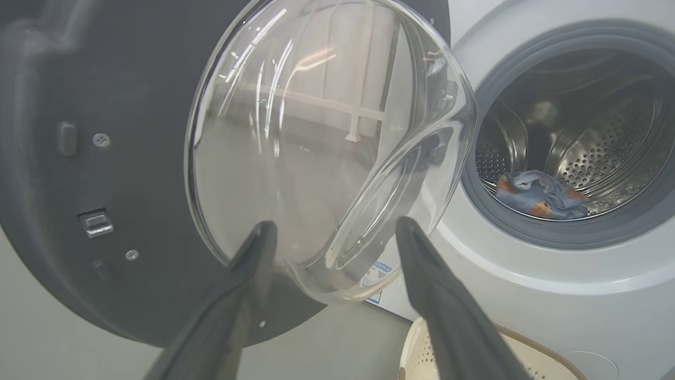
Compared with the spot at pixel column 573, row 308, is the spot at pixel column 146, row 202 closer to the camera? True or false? true
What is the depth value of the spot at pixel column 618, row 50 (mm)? 343 mm
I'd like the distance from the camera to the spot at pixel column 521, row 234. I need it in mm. 498 mm
